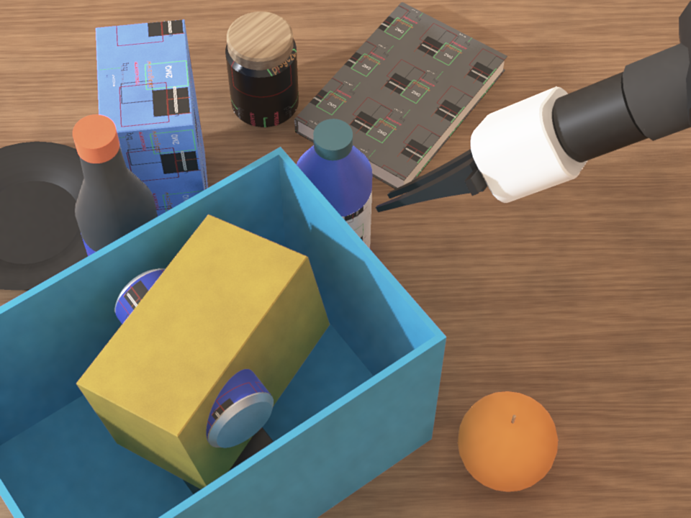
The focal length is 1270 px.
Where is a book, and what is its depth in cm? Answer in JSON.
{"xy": [405, 92], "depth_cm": 117.3}
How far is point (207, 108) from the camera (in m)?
1.189
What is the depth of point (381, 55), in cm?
119.6
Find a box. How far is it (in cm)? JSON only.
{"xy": [203, 344], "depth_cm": 86.3}
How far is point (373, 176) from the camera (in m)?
1.148
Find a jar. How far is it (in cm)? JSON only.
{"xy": [262, 69], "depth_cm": 110.5}
